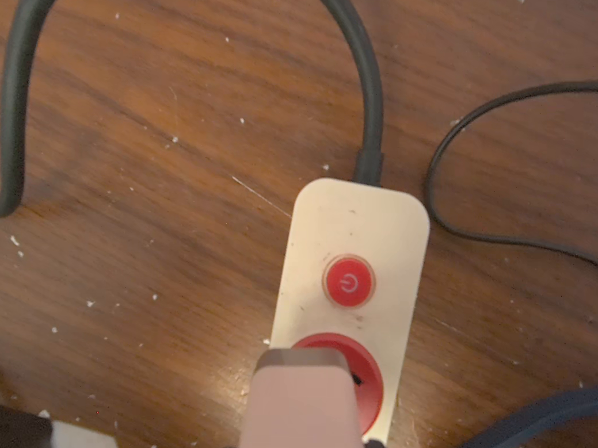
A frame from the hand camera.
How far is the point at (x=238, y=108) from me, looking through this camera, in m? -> 0.158 meters
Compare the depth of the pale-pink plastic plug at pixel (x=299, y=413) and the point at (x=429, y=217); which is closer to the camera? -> the pale-pink plastic plug at pixel (x=299, y=413)
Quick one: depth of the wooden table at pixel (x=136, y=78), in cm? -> 16.1 centimeters
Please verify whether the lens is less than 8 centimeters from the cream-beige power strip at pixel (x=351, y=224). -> no
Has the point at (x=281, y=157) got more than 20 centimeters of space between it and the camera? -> no
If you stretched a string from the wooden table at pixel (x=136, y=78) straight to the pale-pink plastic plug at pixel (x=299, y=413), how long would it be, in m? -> 0.142 meters
